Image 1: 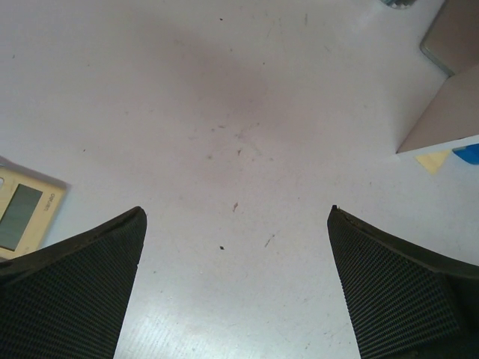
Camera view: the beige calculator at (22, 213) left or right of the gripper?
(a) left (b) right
a
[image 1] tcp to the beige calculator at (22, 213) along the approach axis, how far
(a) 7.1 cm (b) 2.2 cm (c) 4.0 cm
a
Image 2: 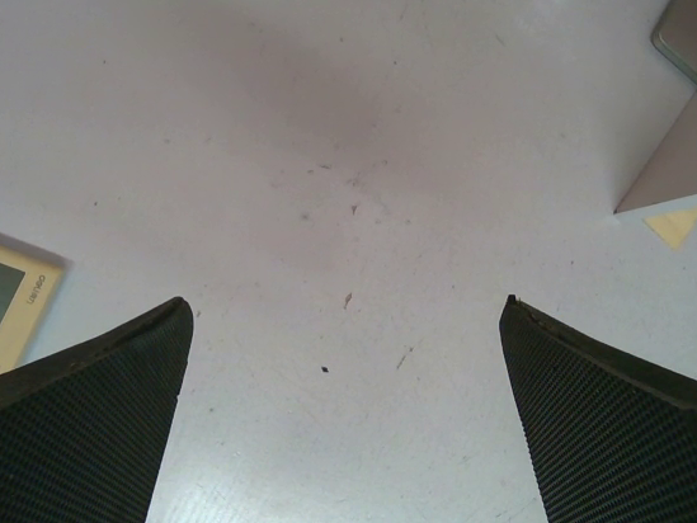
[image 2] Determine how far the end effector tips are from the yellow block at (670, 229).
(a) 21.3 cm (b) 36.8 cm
b
